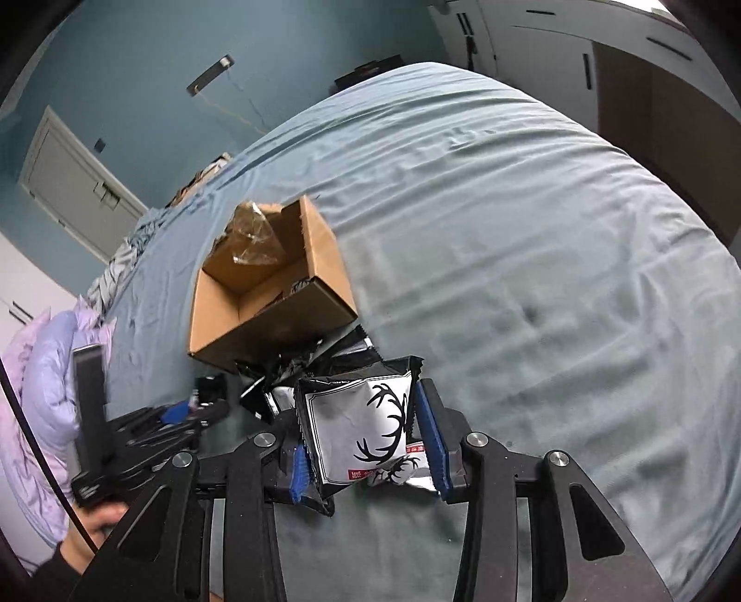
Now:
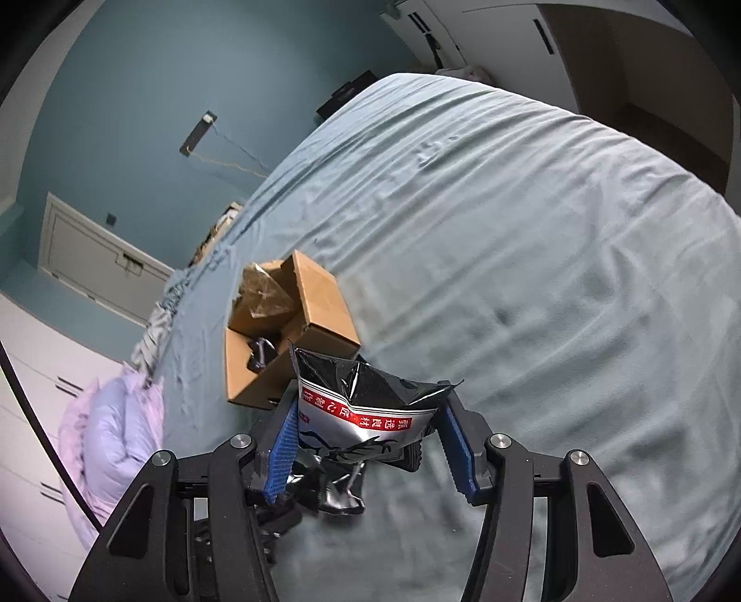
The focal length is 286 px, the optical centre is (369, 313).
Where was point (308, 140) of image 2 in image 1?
[324, 102]
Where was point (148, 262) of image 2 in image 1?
[125, 197]
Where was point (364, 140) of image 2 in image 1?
[389, 112]
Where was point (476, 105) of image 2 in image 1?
[516, 109]
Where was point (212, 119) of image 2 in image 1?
[228, 64]
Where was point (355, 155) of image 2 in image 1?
[377, 124]
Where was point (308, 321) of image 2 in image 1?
[312, 273]
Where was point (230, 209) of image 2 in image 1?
[221, 158]
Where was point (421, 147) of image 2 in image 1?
[454, 131]
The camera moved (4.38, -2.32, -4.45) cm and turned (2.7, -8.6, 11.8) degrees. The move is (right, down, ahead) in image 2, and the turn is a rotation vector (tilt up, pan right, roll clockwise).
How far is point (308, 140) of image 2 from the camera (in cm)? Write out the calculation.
In image 1: (324, 102)
Lens distortion: too large to triangulate
Depth by eye: about 87.3 cm
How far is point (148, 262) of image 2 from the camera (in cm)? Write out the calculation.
In image 1: (125, 197)
Lens distortion: too large to triangulate
Depth by eye: about 184.7 cm
